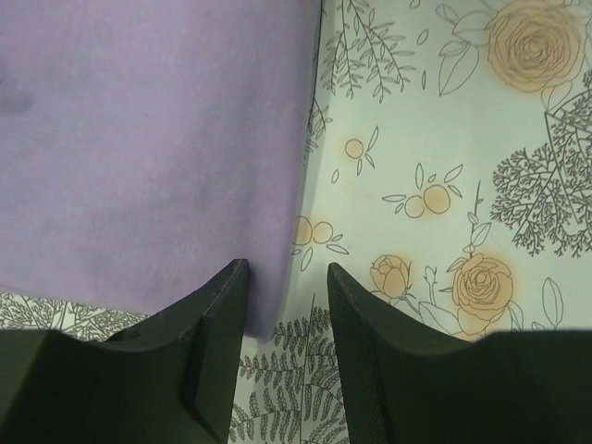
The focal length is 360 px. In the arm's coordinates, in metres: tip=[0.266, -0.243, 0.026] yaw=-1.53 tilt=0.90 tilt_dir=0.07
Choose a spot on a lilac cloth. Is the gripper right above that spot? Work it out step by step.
Lilac cloth: at (153, 115)
Where the gripper would land: (286, 267)
Error right in the picture: about -0.056 m
Error up in the picture: about 0.065 m
Picture right, in the arm's axes = (cos(yaw), sin(yaw)) = (cos(-1.53), sin(-1.53)) = (0.041, -0.999)
Picture up, in the arm's axes = (-sin(yaw), cos(yaw)) = (0.999, 0.041)
Move = error right * picture right + error up * picture up = -0.056 * (0.041, -0.999) + 0.065 * (0.999, 0.041) = (0.063, 0.059) m
Target = tip + move = (0.266, -0.243) + (0.063, 0.059) = (0.329, -0.184) m
Length of the move = sqrt(0.063^2 + 0.059^2) = 0.086 m
Lined up (within 0.02 m)? 0.086 >= 0.02, so no
